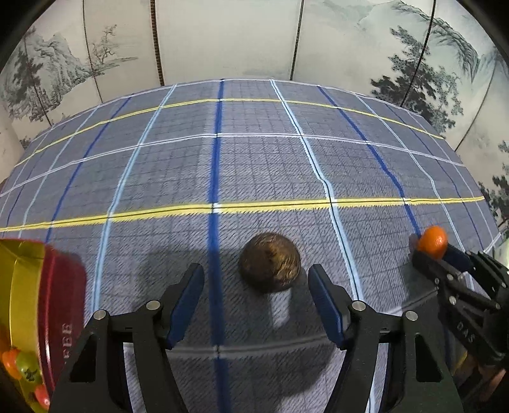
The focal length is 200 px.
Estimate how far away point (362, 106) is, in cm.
32.0
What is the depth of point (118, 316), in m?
0.06
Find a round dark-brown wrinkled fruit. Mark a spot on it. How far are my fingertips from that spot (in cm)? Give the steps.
Where the fingertips would meet: at (254, 265), depth ~ 13.1 cm
Round dark-brown wrinkled fruit: at (269, 266), depth ~ 11.1 cm
Ahead = object depth - fingertip depth = 11.1 - 13.1 = -2.0 cm
Right of the fingertips ~ 0.9 cm
Down from the fingertips ~ -0.5 cm
Total distance = sqrt(ahead**2 + right**2 + down**2) = sqrt((-2.0)**2 + 0.9**2 + (-0.5)**2) = 2.2 cm
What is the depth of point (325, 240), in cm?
14.8
